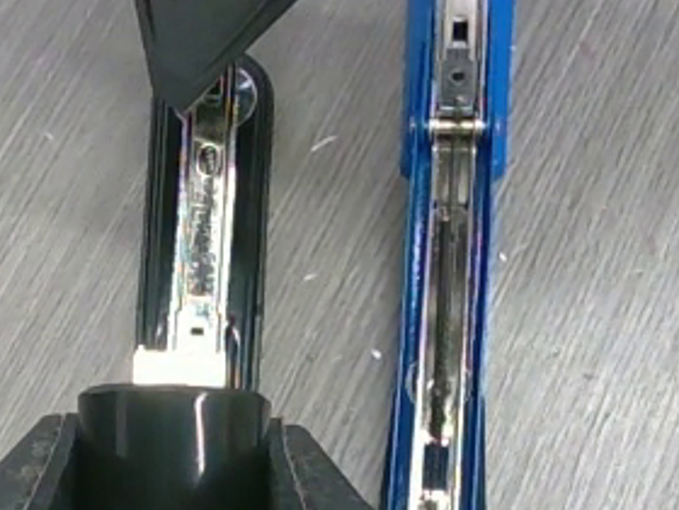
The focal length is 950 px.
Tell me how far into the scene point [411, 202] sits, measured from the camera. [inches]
11.5 in.
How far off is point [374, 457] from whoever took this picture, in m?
0.281 m.
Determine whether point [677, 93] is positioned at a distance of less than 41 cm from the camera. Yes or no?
Yes.
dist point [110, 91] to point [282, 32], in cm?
6.5 cm.
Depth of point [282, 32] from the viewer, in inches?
13.7 in.
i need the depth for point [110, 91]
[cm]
34.2 cm.
